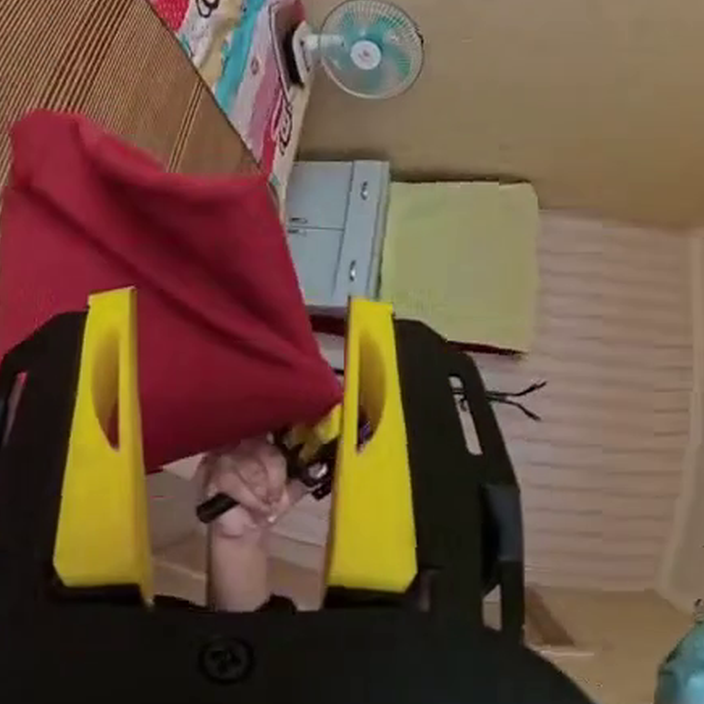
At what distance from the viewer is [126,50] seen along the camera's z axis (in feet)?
2.268

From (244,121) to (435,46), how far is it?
913 millimetres

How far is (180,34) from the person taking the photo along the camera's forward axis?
84.1 centimetres

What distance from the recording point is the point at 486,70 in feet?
5.310

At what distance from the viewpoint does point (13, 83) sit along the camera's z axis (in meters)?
0.465

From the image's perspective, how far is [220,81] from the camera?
1.042 metres

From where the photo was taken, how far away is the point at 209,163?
3.484 ft

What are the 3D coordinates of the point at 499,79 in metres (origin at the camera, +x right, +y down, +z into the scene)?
(0.662, -1.085, 1.649)

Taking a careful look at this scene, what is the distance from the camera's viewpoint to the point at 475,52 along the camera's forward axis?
1.544 metres

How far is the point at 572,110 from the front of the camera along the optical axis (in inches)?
67.94

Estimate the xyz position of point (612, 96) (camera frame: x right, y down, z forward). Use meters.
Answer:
(1.157, -1.012, 1.597)

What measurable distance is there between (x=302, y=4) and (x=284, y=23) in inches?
8.25

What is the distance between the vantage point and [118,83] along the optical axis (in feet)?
2.276

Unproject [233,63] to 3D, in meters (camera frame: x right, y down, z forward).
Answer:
(-0.303, -0.808, 1.080)

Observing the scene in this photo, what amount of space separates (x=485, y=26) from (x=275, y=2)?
0.794m
